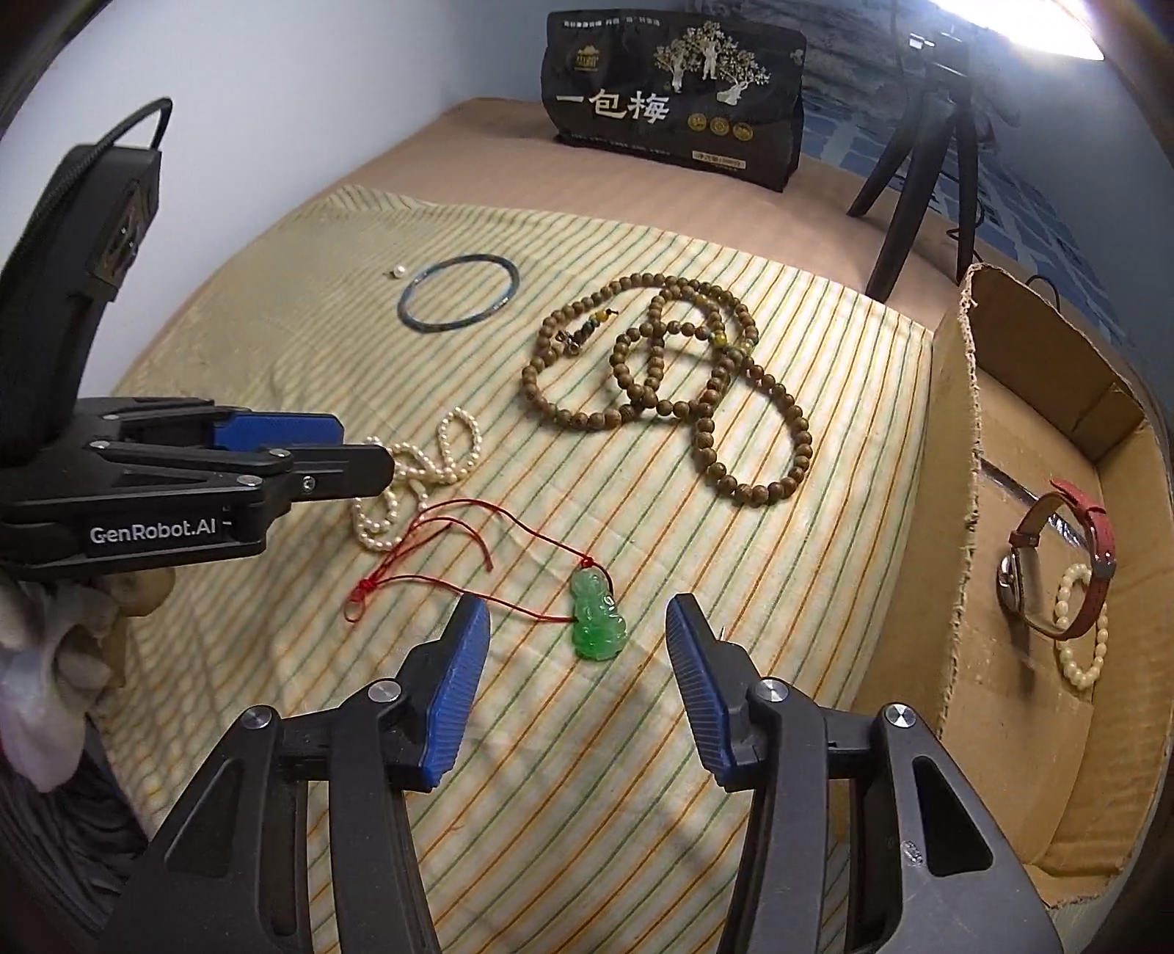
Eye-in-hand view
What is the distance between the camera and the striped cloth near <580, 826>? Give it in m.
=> 0.11 meters
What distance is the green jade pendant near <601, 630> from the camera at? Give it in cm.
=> 14 centimeters
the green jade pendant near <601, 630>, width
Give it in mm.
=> 14 millimeters
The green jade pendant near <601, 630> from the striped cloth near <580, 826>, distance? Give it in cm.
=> 7 centimeters
